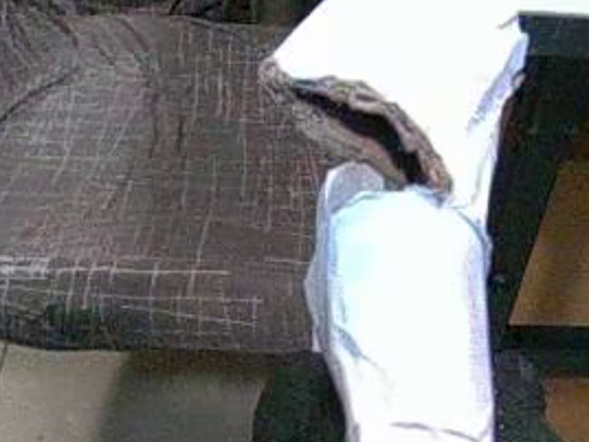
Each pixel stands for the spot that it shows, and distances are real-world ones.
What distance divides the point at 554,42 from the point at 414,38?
280mm

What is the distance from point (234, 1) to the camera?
3.635 ft

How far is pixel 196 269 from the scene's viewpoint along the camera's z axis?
638mm

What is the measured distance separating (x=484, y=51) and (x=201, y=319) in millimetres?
559

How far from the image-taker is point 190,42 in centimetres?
89.4

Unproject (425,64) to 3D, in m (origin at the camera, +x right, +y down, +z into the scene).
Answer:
(0.011, -0.013, 0.077)

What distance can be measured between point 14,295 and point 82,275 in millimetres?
50

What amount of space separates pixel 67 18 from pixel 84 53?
7.2cm

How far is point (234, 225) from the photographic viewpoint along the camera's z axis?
679 millimetres

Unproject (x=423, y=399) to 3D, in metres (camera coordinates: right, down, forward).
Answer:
(0.009, 0.013, 0.064)

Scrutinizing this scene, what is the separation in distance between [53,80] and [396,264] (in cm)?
81.0

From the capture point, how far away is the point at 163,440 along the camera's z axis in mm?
1031

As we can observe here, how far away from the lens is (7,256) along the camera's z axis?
0.644 metres

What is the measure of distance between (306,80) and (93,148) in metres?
0.703

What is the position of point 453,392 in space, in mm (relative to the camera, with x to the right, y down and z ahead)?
(12, 13, 65)

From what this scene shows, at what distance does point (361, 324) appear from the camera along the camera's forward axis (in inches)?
2.64

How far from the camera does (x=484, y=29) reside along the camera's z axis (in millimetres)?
86

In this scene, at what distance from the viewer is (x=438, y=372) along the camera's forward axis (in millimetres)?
65
